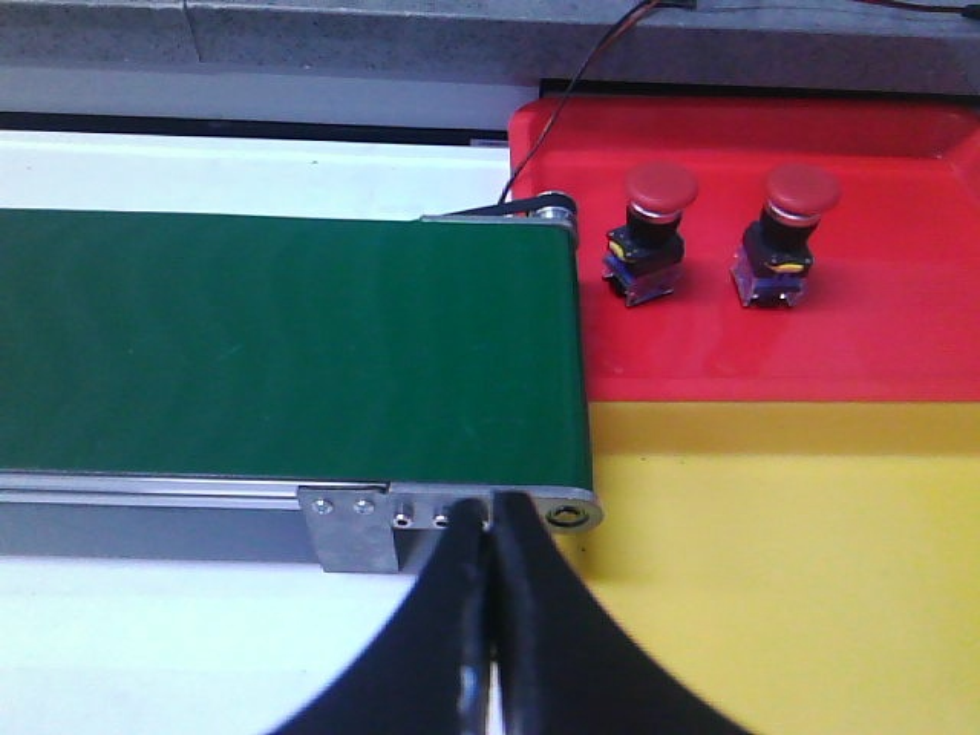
### Moving the red button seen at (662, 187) horizontally to reach the red tray seen at (882, 328): right or left?
right

### Based on the image, is the red button less than 3 inches across?
yes

### In screen terms, is the red tray seen at (882, 328) up or down from the red button?
down

